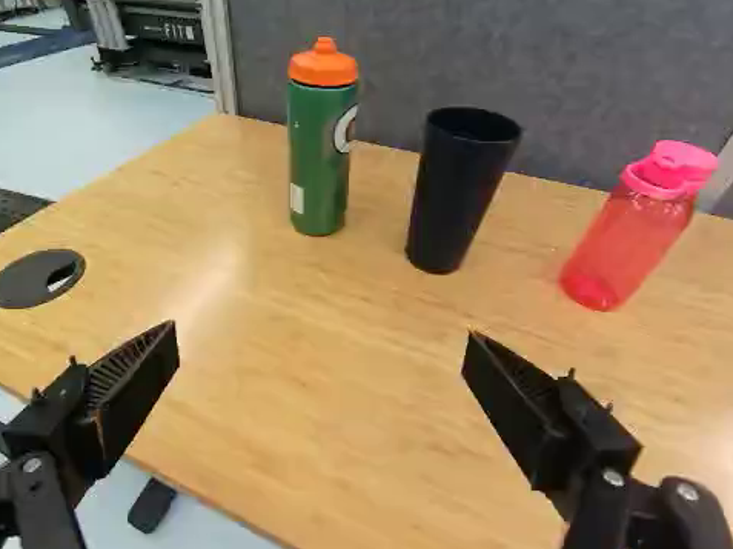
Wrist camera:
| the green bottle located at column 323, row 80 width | 6.5 cm. |
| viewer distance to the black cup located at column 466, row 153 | 32.8 cm. |
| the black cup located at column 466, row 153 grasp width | 7.7 cm. |
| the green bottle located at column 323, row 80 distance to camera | 35.5 cm. |
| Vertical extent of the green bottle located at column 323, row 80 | 20.7 cm. |
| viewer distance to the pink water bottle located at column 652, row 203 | 31.2 cm. |
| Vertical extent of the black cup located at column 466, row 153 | 16.8 cm. |
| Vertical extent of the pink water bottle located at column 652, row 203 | 17.2 cm. |
